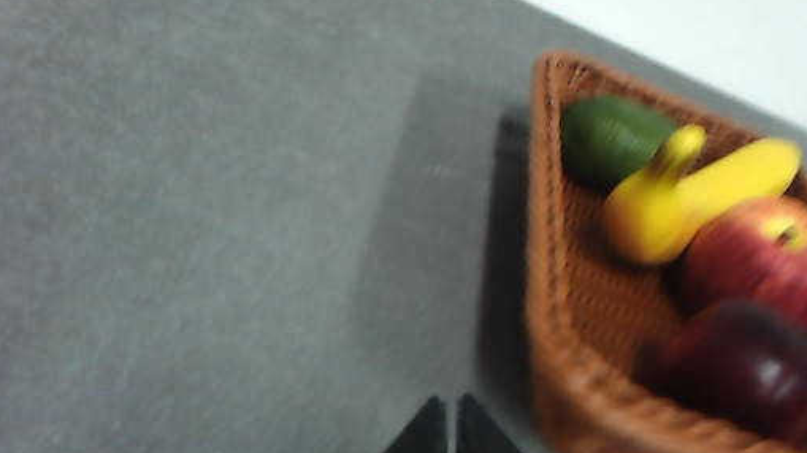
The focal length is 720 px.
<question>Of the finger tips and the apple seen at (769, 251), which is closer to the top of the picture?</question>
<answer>The apple seen at (769, 251) is closer to the top edge than the finger tips.</answer>
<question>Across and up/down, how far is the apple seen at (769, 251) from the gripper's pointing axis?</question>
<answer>You'd move 5.8 inches to the right and 2.0 inches down.</answer>
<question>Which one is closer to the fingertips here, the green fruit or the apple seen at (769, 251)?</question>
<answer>The apple is the closer one.</answer>
